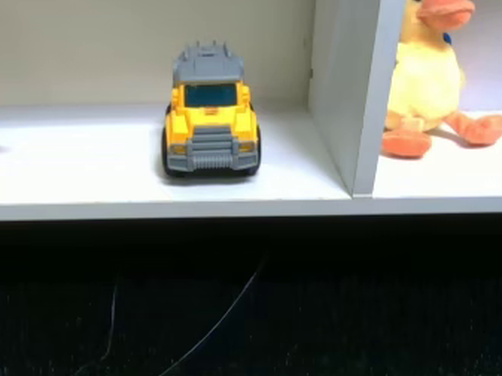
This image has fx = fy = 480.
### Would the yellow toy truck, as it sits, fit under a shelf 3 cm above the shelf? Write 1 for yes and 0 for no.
0

